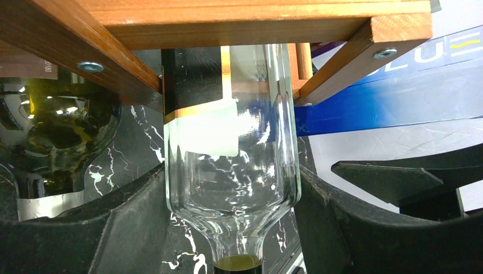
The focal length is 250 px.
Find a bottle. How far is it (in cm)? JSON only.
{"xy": [233, 176], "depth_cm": 10.7}
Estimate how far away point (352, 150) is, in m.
0.505
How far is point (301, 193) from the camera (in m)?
0.125
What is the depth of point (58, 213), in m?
0.125
